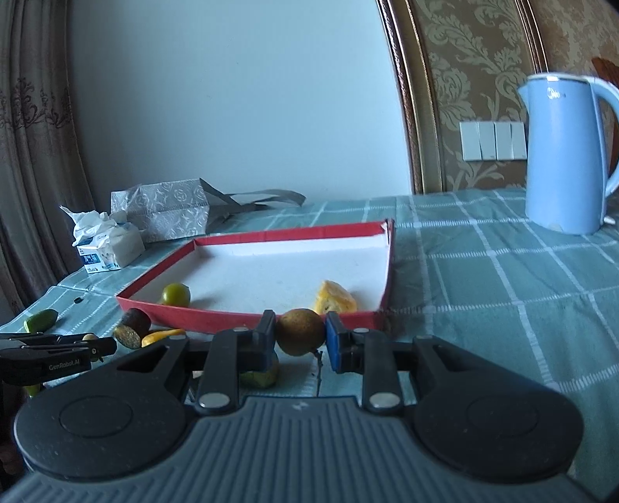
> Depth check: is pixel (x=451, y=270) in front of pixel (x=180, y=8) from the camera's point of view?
yes
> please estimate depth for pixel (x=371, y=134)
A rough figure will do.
about 692 millimetres
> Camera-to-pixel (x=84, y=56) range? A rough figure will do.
about 749 millimetres
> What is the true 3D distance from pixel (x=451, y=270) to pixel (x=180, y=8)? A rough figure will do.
about 1044 millimetres
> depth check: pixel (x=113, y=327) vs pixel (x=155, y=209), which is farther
pixel (x=155, y=209)
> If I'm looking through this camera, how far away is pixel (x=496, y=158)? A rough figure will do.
about 552 millimetres
